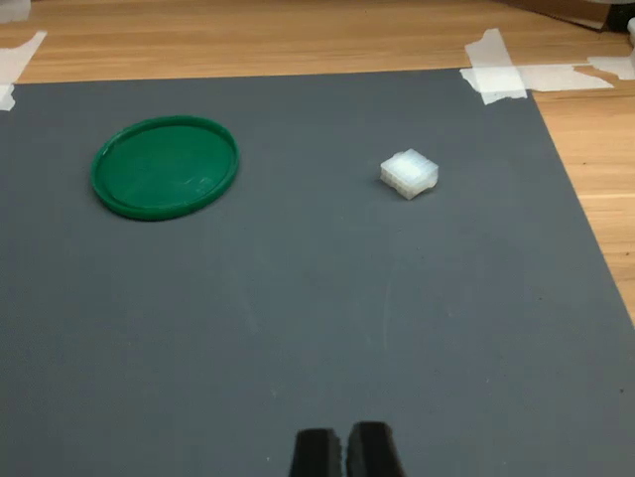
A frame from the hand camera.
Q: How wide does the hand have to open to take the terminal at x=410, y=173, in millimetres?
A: 30 mm
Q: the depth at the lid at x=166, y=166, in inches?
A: 14.6 in
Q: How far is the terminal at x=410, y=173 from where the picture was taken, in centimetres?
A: 34.6 cm
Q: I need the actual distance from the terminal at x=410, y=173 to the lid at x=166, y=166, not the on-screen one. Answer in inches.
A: 5.8 in
